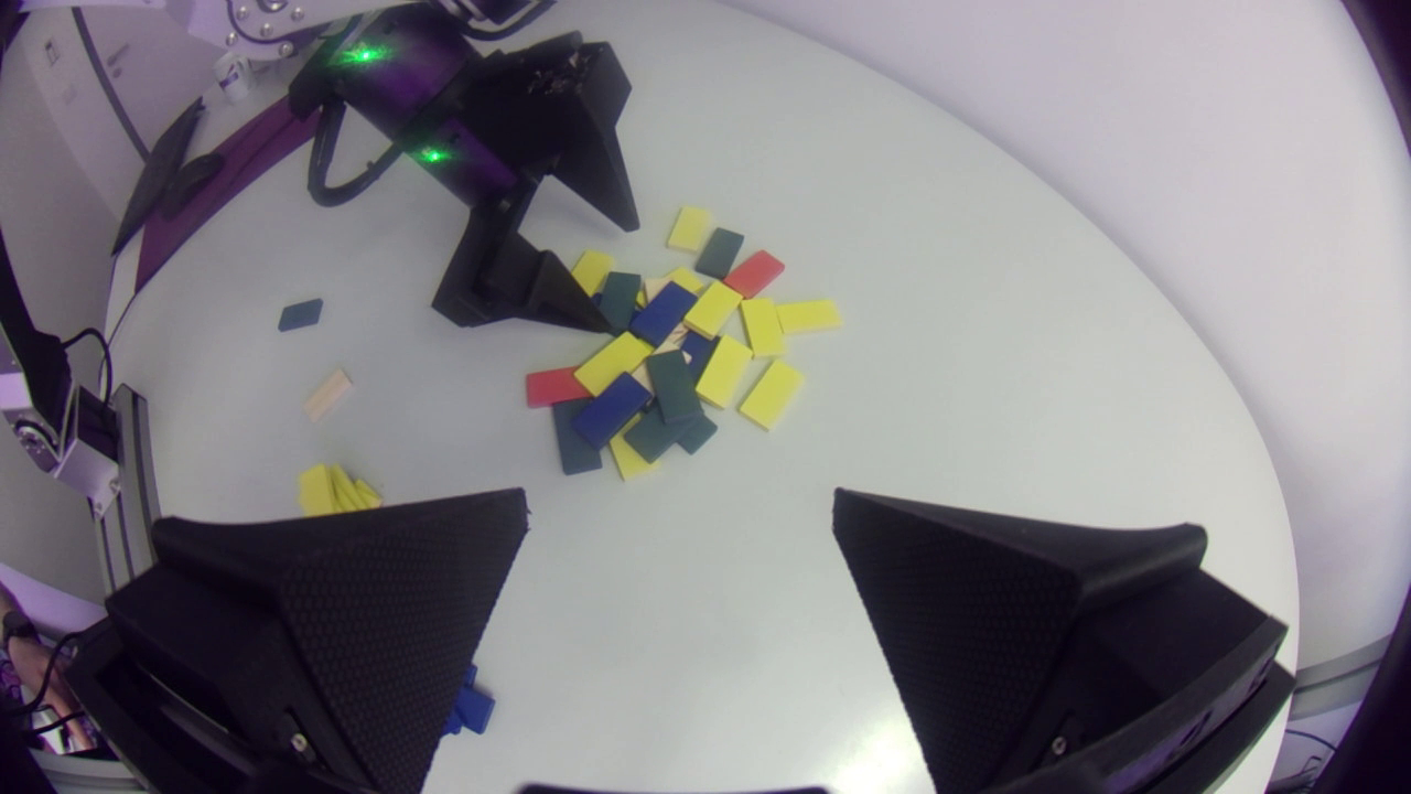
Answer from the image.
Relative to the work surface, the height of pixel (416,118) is 163 millimeters.
